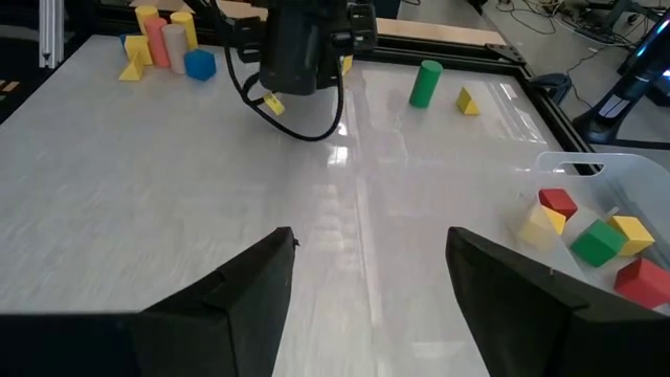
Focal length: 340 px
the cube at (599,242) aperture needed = 1.6 inches
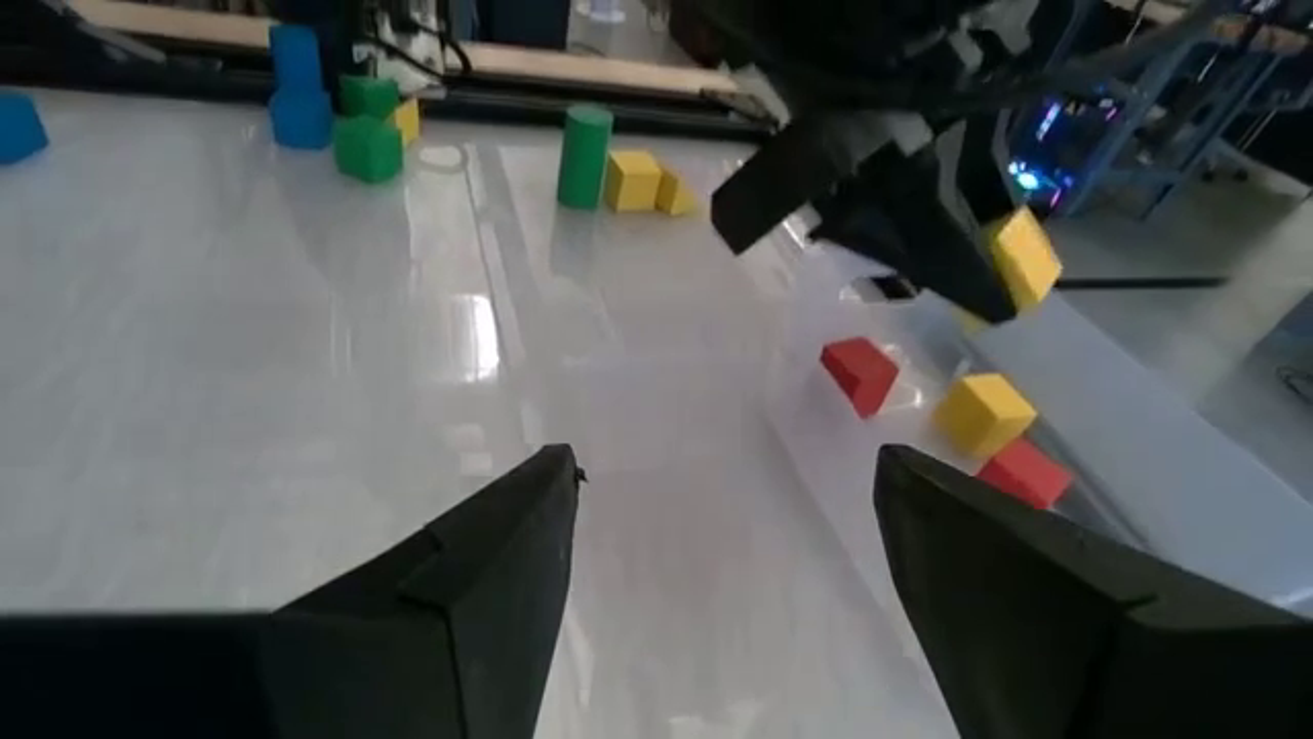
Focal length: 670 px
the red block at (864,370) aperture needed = 1.1 inches
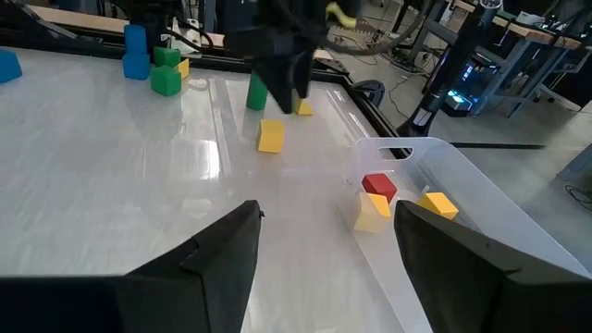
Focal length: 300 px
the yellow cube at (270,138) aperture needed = 1.3 inches
